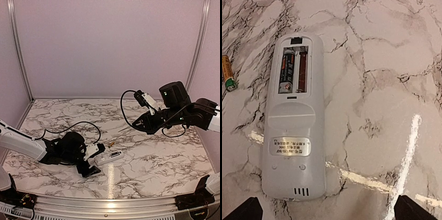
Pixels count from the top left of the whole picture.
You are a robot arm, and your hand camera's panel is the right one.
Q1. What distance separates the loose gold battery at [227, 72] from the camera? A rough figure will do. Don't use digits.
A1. fifteen centimetres

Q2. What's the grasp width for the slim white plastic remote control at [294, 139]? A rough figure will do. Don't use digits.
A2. four centimetres

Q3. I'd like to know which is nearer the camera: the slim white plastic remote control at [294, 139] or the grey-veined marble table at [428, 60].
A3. the slim white plastic remote control

